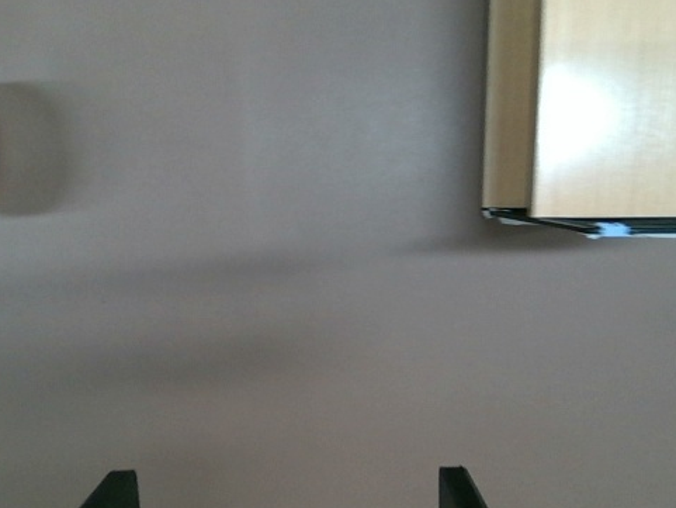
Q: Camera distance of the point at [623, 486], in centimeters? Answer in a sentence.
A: The distance from the camera to the point at [623, 486] is 63.5 centimeters.
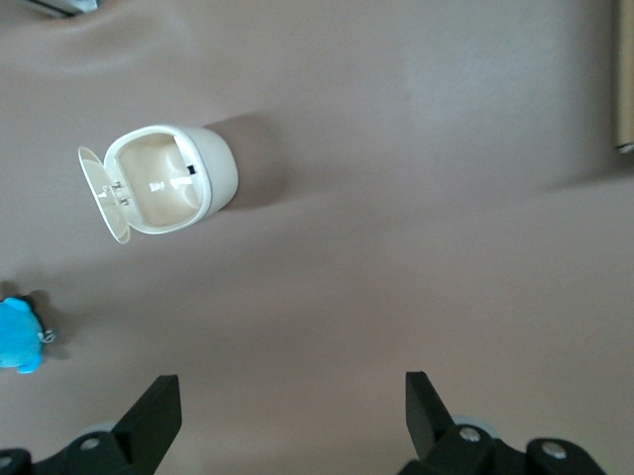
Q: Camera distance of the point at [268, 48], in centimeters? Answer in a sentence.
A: The distance from the camera to the point at [268, 48] is 53.8 centimeters.
